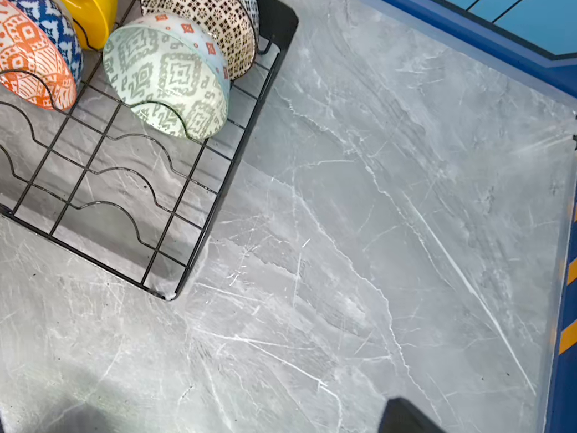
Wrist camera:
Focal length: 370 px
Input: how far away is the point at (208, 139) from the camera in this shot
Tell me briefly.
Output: 36.5 centimeters.
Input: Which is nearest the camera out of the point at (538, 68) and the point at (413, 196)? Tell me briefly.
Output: The point at (413, 196), I think.
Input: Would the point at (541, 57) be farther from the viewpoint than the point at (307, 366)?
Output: Yes.
